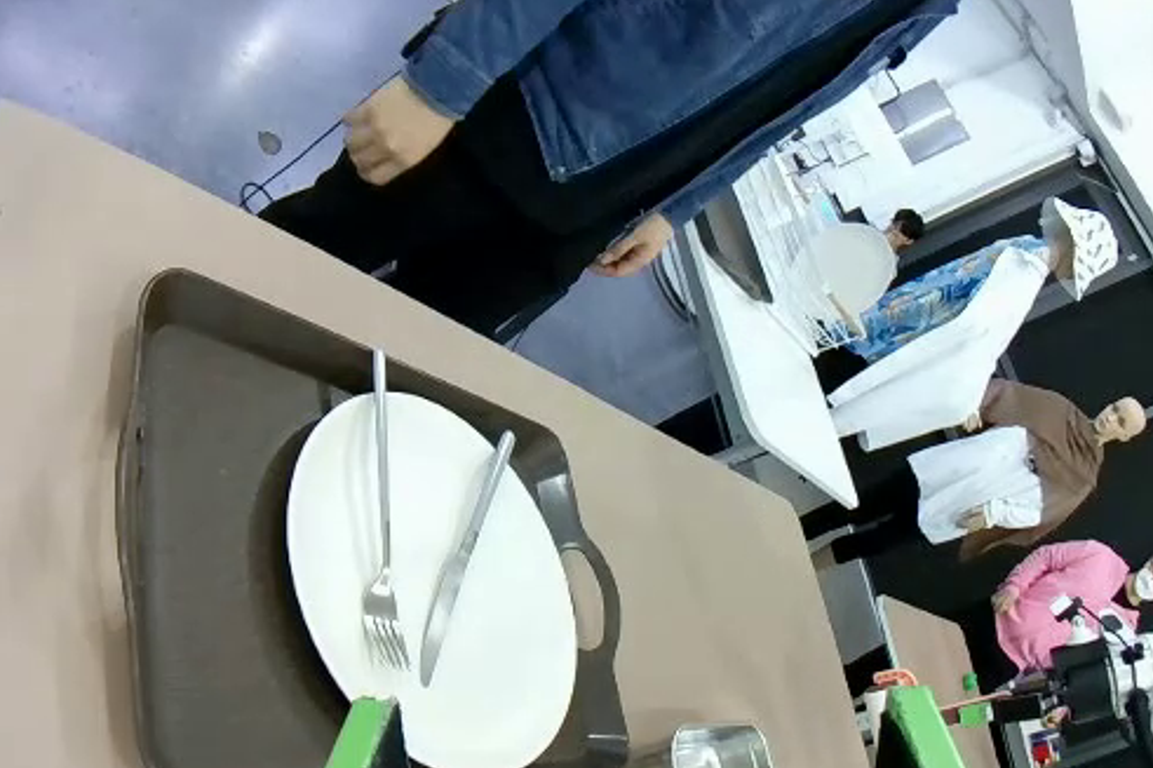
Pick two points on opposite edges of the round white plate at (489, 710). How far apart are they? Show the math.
True size ≈ 25.1 cm
Edge pixels: (341, 405), (521, 766)
Size in the image = √((521 − 341)² + (766 − 405)²) = 403 px
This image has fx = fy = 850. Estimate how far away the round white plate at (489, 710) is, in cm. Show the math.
Depth = focal length × true size / size in the image = 850 × 25.1 / 403 = 52.9 cm
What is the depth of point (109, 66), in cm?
140.9
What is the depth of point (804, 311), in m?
1.99
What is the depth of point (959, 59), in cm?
393.2
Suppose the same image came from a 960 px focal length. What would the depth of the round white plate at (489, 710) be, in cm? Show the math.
Depth = focal length × true size / size in the image = 960 × 25.1 / 403 = 59.8 cm
